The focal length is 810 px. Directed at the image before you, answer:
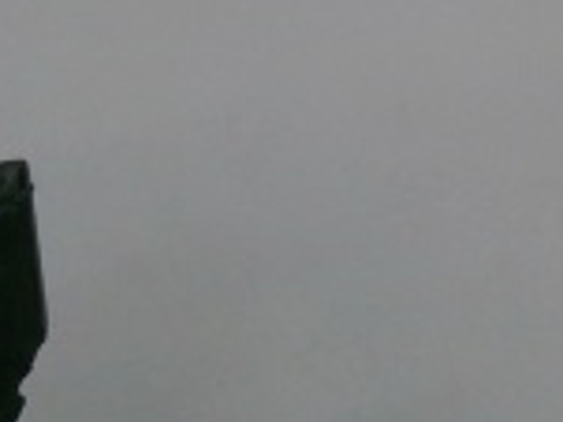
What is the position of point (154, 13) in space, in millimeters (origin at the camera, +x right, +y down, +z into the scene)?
(-47, -73, 298)

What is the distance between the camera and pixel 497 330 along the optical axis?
20.6 centimetres

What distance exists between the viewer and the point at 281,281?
21.3 centimetres

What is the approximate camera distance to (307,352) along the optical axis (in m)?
0.20

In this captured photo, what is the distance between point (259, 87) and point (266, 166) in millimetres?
39

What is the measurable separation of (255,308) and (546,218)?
0.301 ft

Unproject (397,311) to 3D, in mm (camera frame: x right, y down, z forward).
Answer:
(30, 25, 208)

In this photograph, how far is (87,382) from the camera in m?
0.19

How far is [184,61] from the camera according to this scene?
278mm

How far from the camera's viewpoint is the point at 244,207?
0.758ft

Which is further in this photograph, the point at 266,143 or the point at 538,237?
the point at 266,143

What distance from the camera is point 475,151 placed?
25.5 cm

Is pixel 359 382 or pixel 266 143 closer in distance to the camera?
pixel 359 382

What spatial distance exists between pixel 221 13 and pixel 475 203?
125mm

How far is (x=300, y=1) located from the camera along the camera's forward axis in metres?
0.31

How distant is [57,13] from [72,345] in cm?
14.6

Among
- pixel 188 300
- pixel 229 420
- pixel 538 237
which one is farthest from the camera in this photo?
pixel 538 237

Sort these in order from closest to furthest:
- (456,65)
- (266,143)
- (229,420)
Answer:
(229,420), (266,143), (456,65)

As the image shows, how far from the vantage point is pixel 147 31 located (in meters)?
0.29

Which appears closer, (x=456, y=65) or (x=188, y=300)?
(x=188, y=300)

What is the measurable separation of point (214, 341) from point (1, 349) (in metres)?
0.12

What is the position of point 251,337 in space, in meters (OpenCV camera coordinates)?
(-0.007, 0.030, 0.200)
